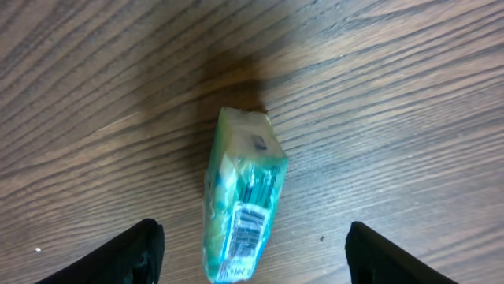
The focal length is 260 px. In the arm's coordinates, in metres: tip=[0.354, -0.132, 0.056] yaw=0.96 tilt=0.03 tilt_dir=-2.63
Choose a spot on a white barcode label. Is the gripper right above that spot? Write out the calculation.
White barcode label: pixel (250, 215)
Spot straight below the gripper: (251, 215)
Offset right in the image: about 0.000 m
Offset up in the image: about 0.000 m
Image right, in the arm's axes = (cos(yaw), sin(yaw)) = (cos(0.96), sin(0.96)) = (0.574, 0.819)
Image up, in the arm's axes = (-sin(yaw), cos(yaw)) = (-0.819, 0.574)
Move = offset right * image right + offset up * image up = 0.000 * (0.574, 0.819) + 0.000 * (-0.819, 0.574) = (0.000, 0.000) m
Target = tip + move = (0.354, -0.132) + (0.000, 0.000) = (0.354, -0.132) m
Length of the move = sqrt(0.000^2 + 0.000^2) = 0.000 m
Lined up (within 0.02 m)? 0.000 < 0.02, so yes
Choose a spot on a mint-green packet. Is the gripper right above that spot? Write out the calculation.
Mint-green packet: pixel (249, 160)
Spot straight below the gripper: (251, 215)
Offset right in the image: about -0.001 m
Offset up in the image: about 0.025 m
Image right, in the arm's axes = (cos(yaw), sin(yaw)) = (cos(0.96), sin(0.96)) = (0.574, 0.819)
Image up, in the arm's axes = (-sin(yaw), cos(yaw)) = (-0.819, 0.574)
Move = offset right * image right + offset up * image up = -0.001 * (0.574, 0.819) + 0.025 * (-0.819, 0.574) = (-0.021, 0.014) m
Target = tip + move = (0.354, -0.132) + (-0.021, 0.014) = (0.333, -0.118) m
Length of the move = sqrt((-0.021)^2 + 0.014^2) = 0.025 m
Lined up (within 0.02 m)? 0.025 >= 0.02, so no
